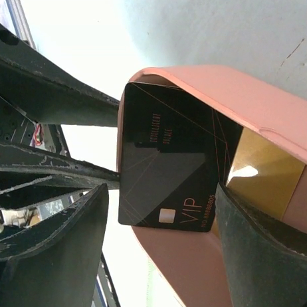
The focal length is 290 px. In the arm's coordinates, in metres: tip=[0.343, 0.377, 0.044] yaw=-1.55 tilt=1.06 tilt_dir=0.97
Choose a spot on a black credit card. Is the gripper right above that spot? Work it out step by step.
Black credit card: at (166, 158)
Going straight down, the gripper lands at: (161, 190)
Error right in the picture: about 0.005 m
Error up in the picture: about 0.020 m
Picture right, in the arm's axes = (cos(yaw), sin(yaw)) = (cos(-1.55), sin(-1.55)) = (0.021, -1.000)
Picture up, in the arm's axes = (-sin(yaw), cos(yaw)) = (1.000, 0.021)
Move = error right * picture right + error up * picture up = 0.005 * (0.021, -1.000) + 0.020 * (1.000, 0.021) = (0.020, -0.005) m
New position = tip + move = (0.343, 0.377) + (0.020, -0.005) = (0.363, 0.372) m
Length of the move = sqrt(0.020^2 + (-0.005)^2) = 0.021 m
Lined up (within 0.02 m)? 0.021 >= 0.02, so no
